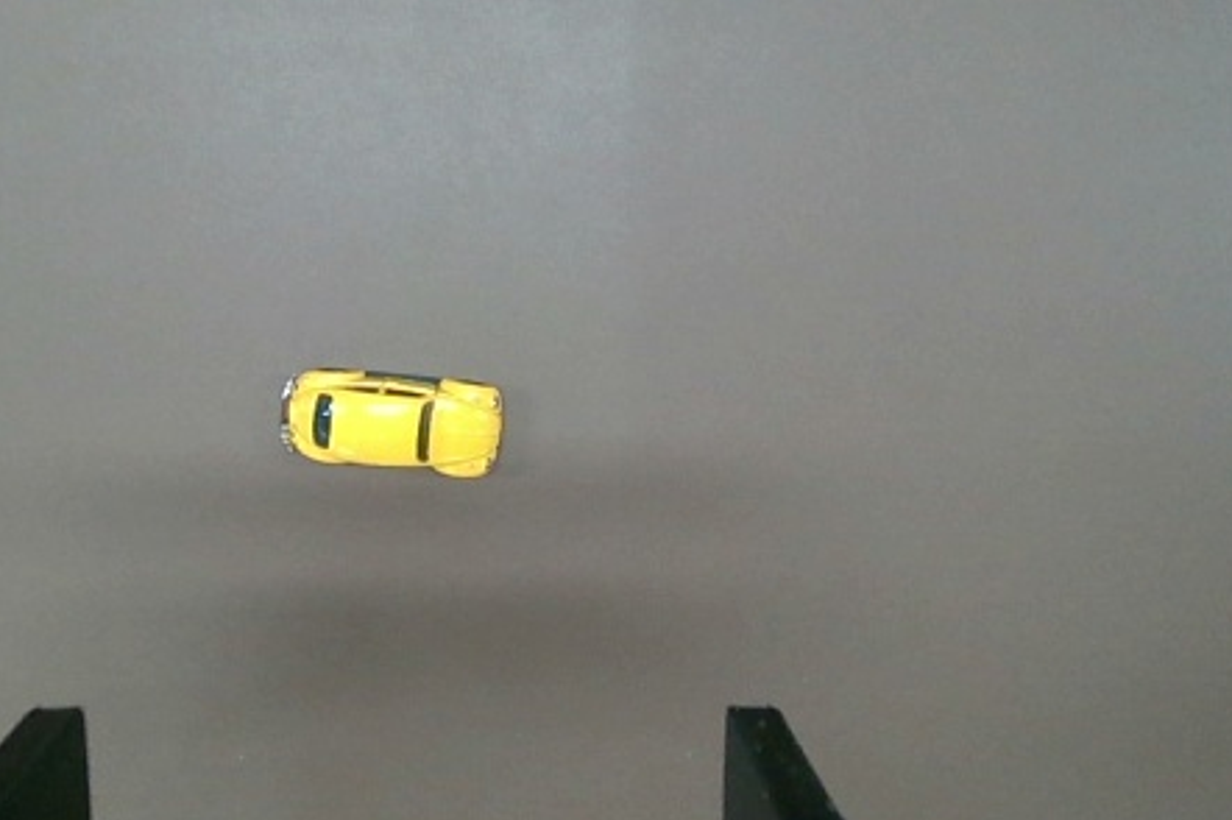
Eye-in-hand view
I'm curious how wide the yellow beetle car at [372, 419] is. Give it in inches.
1.7 in
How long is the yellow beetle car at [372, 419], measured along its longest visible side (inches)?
4.2 in
